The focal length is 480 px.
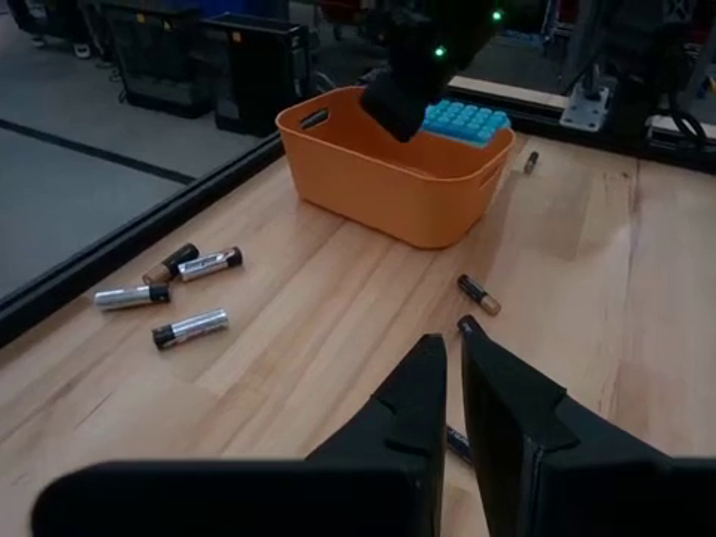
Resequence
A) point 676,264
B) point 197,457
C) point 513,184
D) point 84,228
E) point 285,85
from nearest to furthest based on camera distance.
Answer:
point 197,457
point 676,264
point 513,184
point 84,228
point 285,85

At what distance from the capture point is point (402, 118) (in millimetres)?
446

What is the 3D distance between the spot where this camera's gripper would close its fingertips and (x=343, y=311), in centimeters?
26.4

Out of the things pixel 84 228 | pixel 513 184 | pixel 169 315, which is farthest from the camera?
pixel 84 228

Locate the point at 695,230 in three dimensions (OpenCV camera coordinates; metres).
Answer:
(0.341, -0.039, 0.456)

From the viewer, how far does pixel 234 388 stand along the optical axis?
0.315m

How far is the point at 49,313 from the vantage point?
1.209ft

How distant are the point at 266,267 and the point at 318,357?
0.357 ft

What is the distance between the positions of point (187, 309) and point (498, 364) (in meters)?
0.326

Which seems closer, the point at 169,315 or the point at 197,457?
the point at 197,457

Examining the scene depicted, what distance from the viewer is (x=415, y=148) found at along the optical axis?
0.541m

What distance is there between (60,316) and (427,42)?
1.226 ft

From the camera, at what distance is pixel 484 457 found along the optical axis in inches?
3.32

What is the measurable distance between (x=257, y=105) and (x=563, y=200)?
222.1cm

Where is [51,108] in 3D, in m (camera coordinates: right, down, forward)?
(-1.708, -0.898, 2.858)

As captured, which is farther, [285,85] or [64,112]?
[64,112]

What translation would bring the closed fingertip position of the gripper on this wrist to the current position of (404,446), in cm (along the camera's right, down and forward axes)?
(-1.4, 0.2, -4.9)

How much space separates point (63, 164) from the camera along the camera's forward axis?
233.9 centimetres

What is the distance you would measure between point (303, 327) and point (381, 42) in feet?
0.926

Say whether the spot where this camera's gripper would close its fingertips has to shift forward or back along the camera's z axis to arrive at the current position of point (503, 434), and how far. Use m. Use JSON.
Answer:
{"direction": "back", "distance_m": 0.037}

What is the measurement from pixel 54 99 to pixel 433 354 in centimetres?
353.3

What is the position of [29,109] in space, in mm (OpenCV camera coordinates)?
(-1821, -884, 2852)

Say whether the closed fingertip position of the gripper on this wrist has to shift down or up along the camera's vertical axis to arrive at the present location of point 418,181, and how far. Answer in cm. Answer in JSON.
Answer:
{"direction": "up", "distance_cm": 8.9}

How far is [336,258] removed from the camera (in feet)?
1.378

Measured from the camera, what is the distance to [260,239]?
0.444 metres

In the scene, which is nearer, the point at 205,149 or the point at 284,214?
the point at 284,214

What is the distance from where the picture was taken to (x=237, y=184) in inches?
20.34
